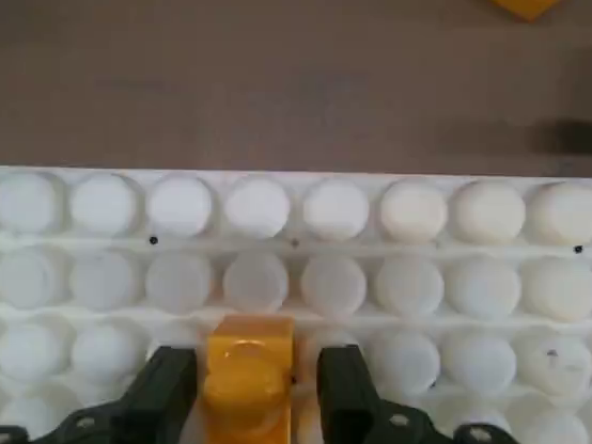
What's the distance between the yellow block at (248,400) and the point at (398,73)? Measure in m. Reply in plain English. Between the yellow block at (248,400) and the point at (398,73), the distance is 0.161 m.
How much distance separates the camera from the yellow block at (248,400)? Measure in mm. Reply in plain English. The yellow block at (248,400) has a depth from the camera of 135 mm.
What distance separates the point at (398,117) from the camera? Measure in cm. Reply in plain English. The point at (398,117) is at a depth of 20.2 cm.
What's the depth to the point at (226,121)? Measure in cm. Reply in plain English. The z-distance from the camera to the point at (226,121) is 20.1 cm.
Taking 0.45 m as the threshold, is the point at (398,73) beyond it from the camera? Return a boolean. false
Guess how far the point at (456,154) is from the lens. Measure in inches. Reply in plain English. The point at (456,154) appears at a camera distance of 8.0 in.
